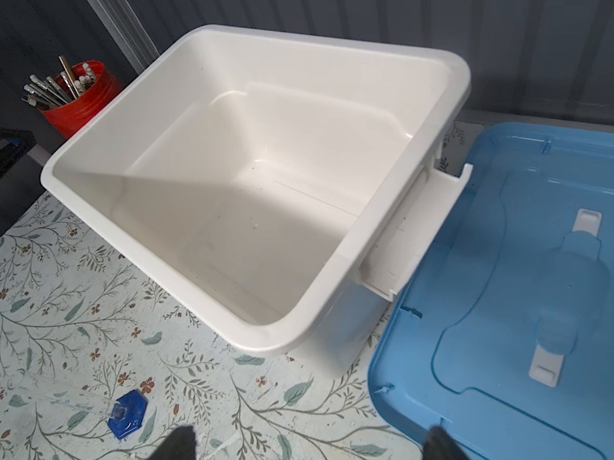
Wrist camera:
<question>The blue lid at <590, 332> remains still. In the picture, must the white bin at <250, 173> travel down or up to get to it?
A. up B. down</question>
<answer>B</answer>
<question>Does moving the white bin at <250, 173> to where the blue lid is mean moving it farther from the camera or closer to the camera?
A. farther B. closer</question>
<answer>B</answer>
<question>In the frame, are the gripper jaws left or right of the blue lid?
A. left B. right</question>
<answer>A</answer>
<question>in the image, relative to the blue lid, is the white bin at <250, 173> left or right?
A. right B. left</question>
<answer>B</answer>
